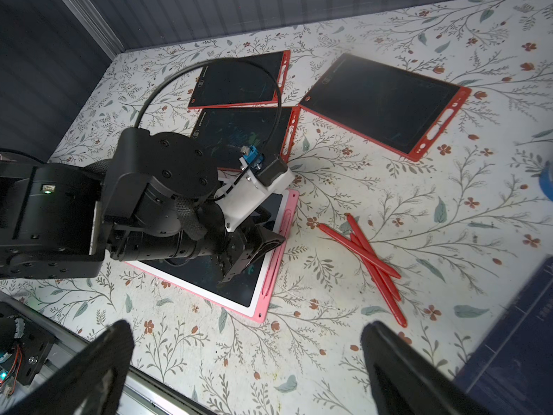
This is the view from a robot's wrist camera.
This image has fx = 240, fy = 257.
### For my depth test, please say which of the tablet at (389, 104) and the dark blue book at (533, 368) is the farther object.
the tablet

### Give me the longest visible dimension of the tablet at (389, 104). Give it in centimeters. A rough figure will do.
22 cm

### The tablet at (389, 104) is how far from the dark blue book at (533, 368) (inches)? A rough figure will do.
13 in

